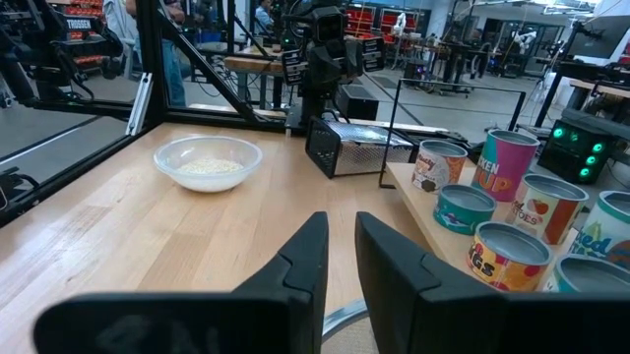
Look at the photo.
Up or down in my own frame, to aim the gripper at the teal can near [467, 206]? down
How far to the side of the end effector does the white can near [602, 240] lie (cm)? right 24.0 centimetres
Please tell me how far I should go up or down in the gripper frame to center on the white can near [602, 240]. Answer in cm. down 9.2 centimetres
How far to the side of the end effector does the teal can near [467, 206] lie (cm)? right 16.2 centimetres
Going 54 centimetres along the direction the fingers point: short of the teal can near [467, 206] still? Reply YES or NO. NO
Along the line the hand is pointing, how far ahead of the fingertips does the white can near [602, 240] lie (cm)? 14.1 centimetres
